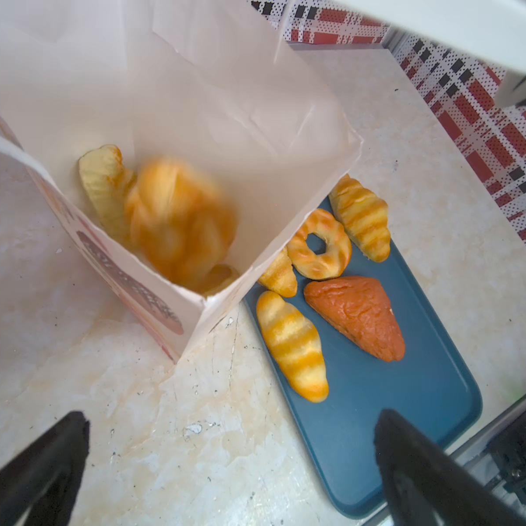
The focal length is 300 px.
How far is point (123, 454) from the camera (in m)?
0.295
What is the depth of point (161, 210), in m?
0.215
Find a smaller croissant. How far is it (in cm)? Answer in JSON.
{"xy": [361, 211], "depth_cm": 43.3}
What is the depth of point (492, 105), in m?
0.621
